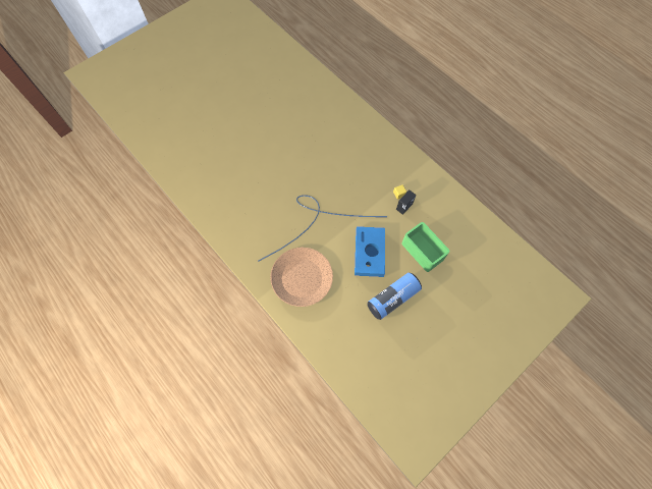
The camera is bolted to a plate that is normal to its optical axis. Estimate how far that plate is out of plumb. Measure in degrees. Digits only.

67

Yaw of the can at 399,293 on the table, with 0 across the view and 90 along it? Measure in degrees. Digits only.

36

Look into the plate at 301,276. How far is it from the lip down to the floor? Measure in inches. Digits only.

0.6

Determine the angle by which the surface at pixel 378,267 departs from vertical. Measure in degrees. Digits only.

90

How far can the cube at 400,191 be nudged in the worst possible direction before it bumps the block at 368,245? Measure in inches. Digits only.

4.1

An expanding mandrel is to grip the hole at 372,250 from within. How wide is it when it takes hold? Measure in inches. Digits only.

1.5

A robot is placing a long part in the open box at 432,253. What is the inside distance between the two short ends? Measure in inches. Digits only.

3.7

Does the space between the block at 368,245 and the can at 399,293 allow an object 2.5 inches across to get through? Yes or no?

no

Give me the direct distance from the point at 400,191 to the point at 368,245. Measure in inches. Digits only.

7.1

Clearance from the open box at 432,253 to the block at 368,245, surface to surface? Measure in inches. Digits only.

1.9

